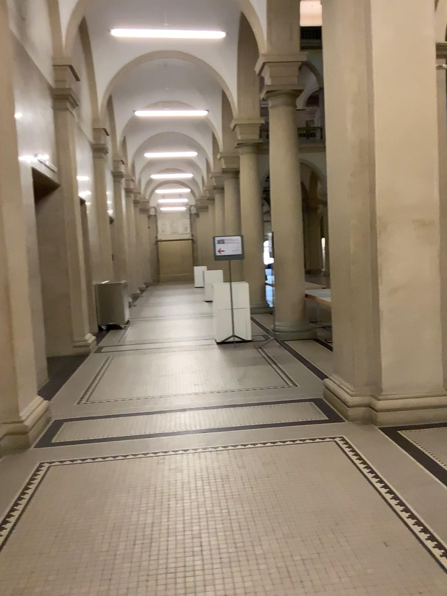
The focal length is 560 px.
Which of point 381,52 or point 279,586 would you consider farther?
point 381,52

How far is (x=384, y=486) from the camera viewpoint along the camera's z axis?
3471mm

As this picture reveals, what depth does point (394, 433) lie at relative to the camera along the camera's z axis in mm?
4403

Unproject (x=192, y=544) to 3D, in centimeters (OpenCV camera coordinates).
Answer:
(-16, 128, 292)

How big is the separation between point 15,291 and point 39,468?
1.47 meters

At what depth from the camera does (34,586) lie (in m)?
2.64

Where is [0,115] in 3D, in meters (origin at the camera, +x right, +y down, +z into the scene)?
(-1.81, -1.48, 4.54)

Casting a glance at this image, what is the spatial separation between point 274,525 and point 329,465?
926mm

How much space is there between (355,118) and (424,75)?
2.05 feet

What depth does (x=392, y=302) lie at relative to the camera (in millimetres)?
4729

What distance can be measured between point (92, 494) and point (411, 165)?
11.6ft

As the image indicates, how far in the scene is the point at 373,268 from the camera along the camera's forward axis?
4780 millimetres

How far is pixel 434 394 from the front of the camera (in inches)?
189

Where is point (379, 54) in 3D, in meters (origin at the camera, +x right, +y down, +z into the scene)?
(1.31, -2.04, 4.66)

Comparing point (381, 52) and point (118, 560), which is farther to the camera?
point (381, 52)

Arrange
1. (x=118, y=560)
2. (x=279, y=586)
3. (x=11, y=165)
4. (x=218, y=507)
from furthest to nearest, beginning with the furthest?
(x=11, y=165) > (x=218, y=507) > (x=118, y=560) > (x=279, y=586)

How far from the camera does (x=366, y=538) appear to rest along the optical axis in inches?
113

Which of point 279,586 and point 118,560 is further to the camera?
point 118,560

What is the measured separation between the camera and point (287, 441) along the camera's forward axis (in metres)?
4.40

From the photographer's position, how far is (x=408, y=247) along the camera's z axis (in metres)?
4.69

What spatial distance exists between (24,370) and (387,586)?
3.48 meters

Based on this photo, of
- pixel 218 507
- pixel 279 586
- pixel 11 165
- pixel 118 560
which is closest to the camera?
pixel 279 586

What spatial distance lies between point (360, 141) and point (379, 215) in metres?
0.67
